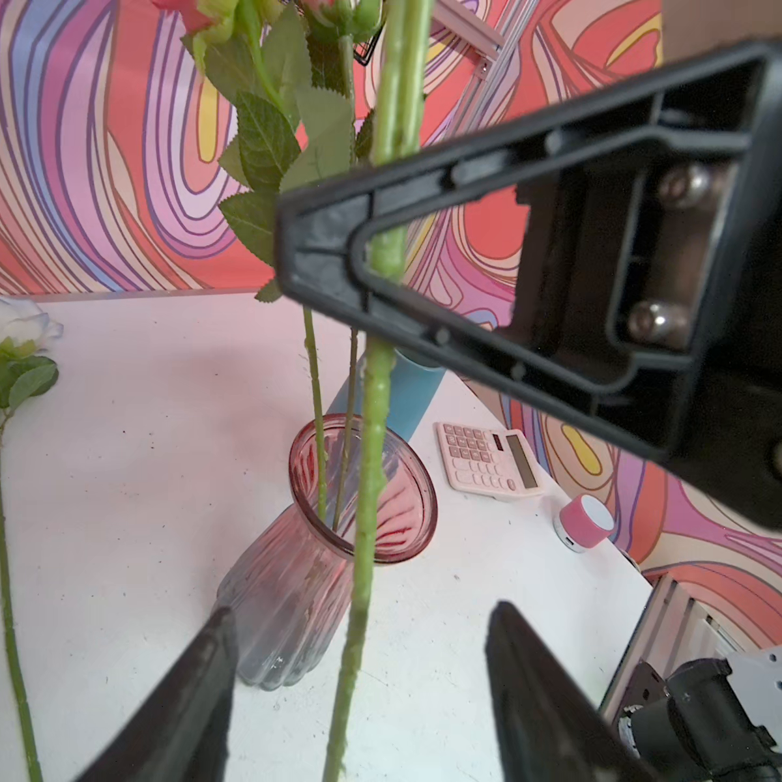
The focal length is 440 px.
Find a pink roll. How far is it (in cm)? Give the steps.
Location: (584, 525)
Edge pixels: (564, 543), (603, 504)
Span in the image = √((603 - 564)² + (543 - 504)²) = 55 px
Real span ≈ 7.6 cm
Distance from the camera = focal length × real span / span in the image = 440 × 7.6 / 55 = 60.8 cm
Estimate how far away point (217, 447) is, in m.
0.499
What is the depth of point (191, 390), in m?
0.539
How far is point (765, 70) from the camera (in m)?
0.068
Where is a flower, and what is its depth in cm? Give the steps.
Location: (6, 327)
Edge pixels: (2, 355), (18, 298)
Span in the image = √((18 - 2)² + (355 - 298)²) = 59 px
Real span ≈ 5.6 cm
Distance from the camera = focal length × real span / span in the image = 440 × 5.6 / 59 = 41.8 cm
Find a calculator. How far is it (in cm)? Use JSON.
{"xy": [483, 454], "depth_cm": 66.6}
